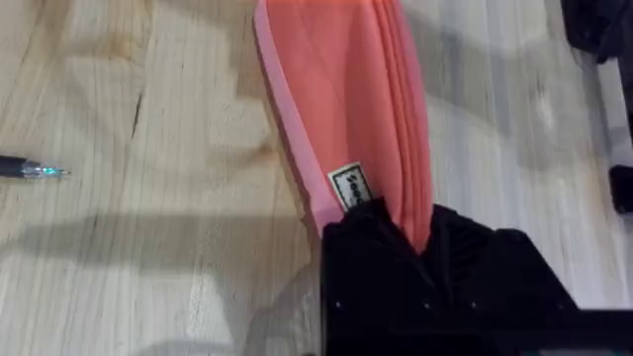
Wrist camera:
### depth from camera for the spot at pixel 397,30
Options: 36.8 centimetres | 18.2 centimetres | 9.0 centimetres
18.2 centimetres

### depth from camera for the spot at pixel 144,263
Options: 21.0 centimetres | 8.7 centimetres | 13.5 centimetres | 32.5 centimetres
21.0 centimetres

### depth from camera for the spot at pixel 604,105
Options: 36.0 centimetres | 78.7 centimetres
36.0 centimetres

